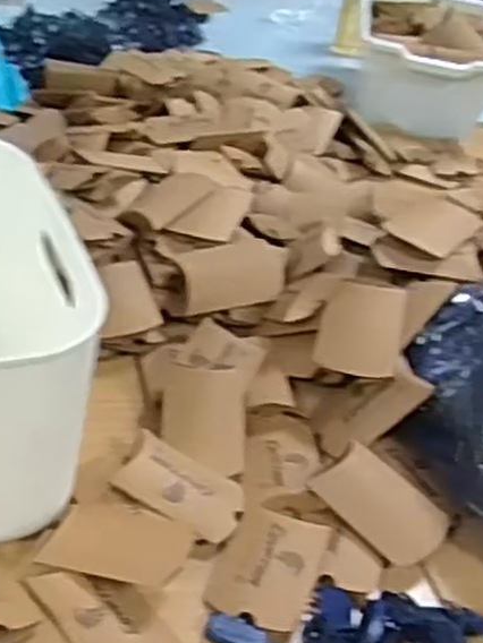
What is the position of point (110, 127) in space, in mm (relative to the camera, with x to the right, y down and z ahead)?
(-138, -204, 895)

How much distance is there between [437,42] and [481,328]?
0.607 meters

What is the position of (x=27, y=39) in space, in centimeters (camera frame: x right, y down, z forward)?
(-27.5, -36.4, 109.2)

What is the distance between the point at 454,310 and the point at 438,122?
0.538m

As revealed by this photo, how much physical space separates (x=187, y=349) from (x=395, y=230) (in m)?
0.214

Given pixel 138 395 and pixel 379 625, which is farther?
pixel 138 395

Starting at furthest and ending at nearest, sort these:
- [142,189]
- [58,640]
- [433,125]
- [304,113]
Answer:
[433,125] > [304,113] > [142,189] > [58,640]

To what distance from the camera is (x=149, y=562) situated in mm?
494

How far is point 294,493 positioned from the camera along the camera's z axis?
0.582 metres

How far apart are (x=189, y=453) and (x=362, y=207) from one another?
13.86 inches

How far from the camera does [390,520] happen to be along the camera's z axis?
1.882 ft

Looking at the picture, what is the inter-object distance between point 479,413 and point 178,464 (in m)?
0.205

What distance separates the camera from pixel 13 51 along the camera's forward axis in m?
1.078

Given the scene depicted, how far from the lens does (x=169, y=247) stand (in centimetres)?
73.4

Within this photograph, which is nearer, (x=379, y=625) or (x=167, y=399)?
(x=379, y=625)

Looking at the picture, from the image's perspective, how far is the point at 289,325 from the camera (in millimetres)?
665

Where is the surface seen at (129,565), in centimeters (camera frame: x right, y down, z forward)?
(-6.5, 14.2, 49.3)

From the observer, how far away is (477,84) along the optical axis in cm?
113.7

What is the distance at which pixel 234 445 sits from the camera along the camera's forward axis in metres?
0.614

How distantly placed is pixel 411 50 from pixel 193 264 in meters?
0.576

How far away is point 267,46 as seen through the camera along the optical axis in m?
1.449

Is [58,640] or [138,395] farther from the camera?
[138,395]

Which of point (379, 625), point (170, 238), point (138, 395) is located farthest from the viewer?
point (170, 238)
